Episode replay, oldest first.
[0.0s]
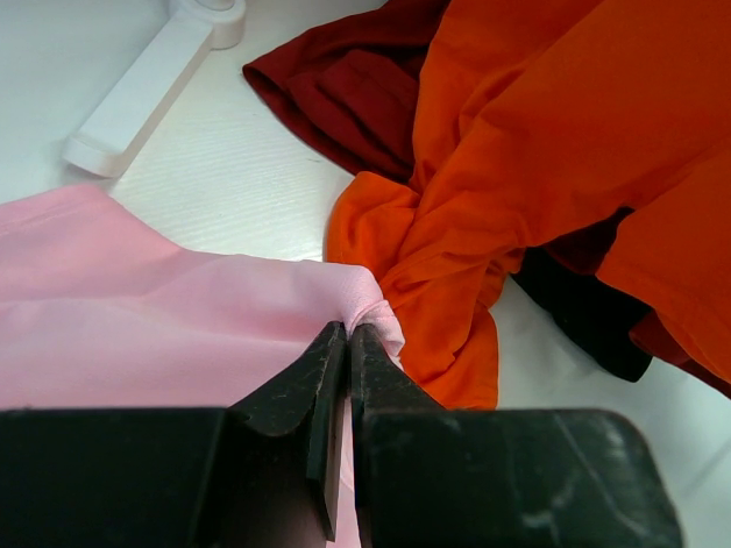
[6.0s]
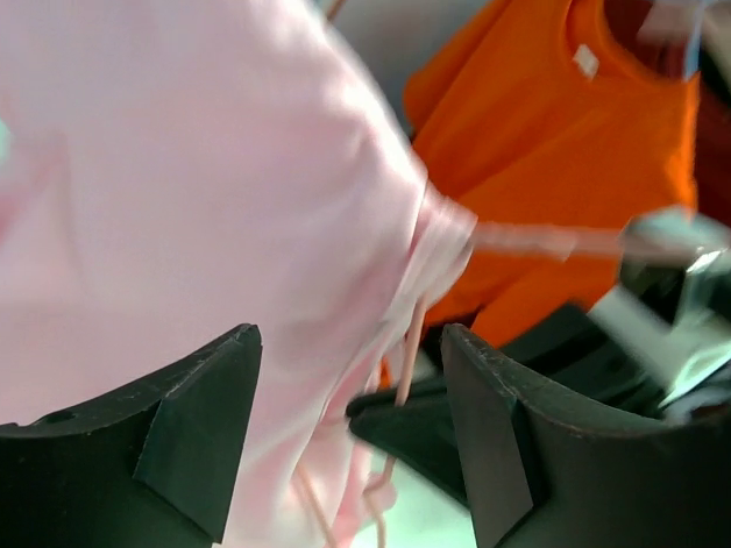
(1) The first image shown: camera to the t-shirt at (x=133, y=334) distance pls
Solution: I'd estimate 23.8 cm.
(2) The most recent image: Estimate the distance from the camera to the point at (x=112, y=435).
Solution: Close to 6.5 cm.
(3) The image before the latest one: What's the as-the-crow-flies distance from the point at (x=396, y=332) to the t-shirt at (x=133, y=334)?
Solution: That's roughly 15.8 cm.
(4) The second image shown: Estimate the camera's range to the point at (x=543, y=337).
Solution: I'd say 21.8 cm.
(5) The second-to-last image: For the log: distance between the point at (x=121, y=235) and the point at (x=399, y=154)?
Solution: approx 22.0 cm
